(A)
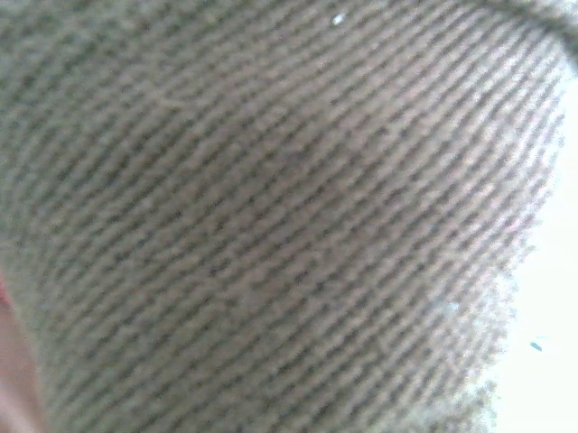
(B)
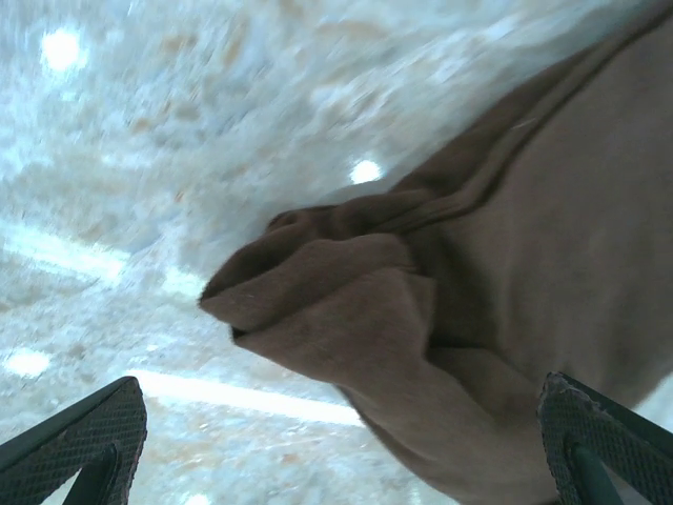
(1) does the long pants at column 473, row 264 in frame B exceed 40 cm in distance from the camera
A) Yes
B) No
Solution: B
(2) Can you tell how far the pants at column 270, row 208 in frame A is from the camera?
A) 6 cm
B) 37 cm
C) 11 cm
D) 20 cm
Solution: A
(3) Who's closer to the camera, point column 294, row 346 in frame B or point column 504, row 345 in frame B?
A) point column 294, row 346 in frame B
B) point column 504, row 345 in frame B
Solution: A
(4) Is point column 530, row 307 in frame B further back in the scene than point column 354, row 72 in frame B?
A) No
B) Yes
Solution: B
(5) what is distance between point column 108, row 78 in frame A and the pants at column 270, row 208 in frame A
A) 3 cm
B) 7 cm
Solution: A
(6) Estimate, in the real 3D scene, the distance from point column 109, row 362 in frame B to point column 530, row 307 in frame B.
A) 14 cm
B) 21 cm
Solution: B
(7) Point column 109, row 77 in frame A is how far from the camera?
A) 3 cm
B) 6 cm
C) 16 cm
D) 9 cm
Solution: B
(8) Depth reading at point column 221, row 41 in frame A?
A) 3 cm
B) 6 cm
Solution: B
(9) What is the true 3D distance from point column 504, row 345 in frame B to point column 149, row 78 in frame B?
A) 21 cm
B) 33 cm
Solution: A
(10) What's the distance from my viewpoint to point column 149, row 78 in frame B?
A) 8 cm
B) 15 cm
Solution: B
